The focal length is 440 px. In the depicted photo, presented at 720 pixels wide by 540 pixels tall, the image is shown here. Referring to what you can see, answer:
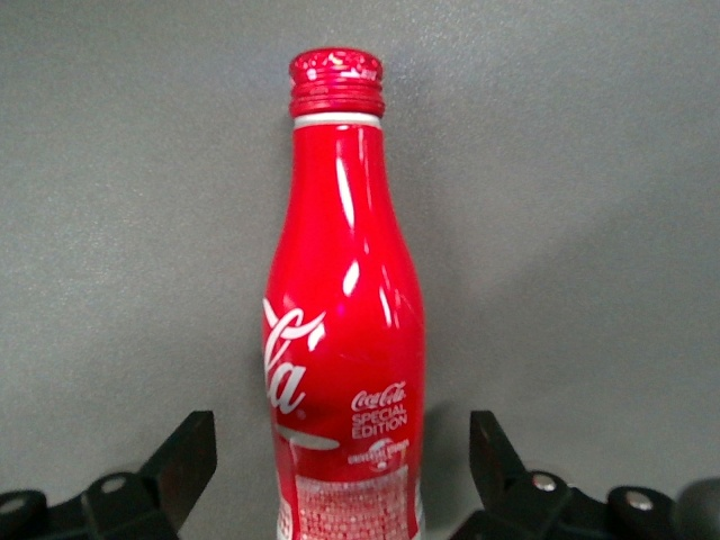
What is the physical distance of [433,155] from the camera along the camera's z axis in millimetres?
160

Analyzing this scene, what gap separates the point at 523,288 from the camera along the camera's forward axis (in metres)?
0.169

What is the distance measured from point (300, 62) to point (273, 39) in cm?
3.9

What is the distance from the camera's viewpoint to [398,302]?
4.84 inches

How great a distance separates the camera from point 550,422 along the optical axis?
17.8cm

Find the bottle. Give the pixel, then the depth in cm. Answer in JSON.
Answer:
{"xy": [343, 326], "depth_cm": 11.7}

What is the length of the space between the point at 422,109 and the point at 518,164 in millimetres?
42

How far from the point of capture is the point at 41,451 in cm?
16.8

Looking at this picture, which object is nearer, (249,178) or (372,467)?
(372,467)

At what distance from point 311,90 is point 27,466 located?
7.07 inches

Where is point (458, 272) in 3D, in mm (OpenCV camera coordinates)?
(36, 1, 167)

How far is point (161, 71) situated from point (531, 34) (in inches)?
5.24

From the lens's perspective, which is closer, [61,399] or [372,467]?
[372,467]

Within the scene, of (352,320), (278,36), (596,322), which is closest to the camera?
(352,320)

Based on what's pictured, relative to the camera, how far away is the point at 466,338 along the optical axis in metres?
0.171

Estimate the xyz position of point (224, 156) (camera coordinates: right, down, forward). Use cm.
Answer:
(-5.1, -4.1, 15.6)

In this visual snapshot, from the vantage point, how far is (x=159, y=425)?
16.9 centimetres

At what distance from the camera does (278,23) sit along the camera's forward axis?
151mm
